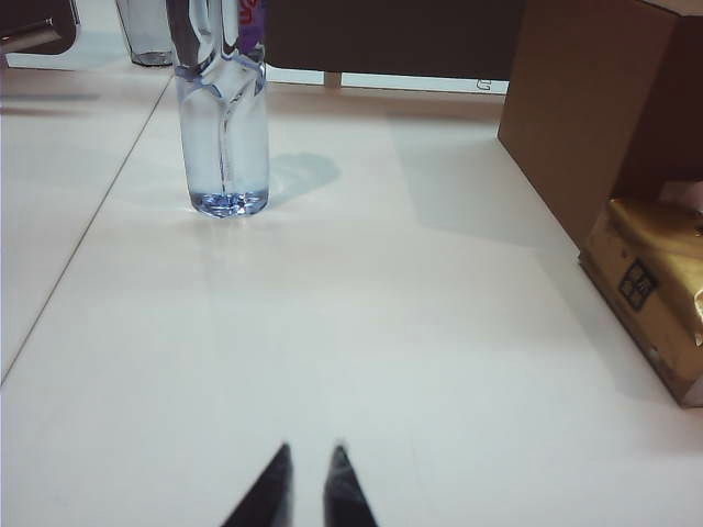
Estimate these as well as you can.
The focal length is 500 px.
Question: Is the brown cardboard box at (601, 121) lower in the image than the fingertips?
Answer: No.

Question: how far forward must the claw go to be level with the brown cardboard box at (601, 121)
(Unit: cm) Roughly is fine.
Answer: The gripper's remaining advance to be level with the brown cardboard box at (601, 121) is 31 cm.

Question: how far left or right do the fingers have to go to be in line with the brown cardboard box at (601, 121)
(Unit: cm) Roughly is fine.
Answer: The TCP must translate sideways to align with the brown cardboard box at (601, 121), by 18 cm right.

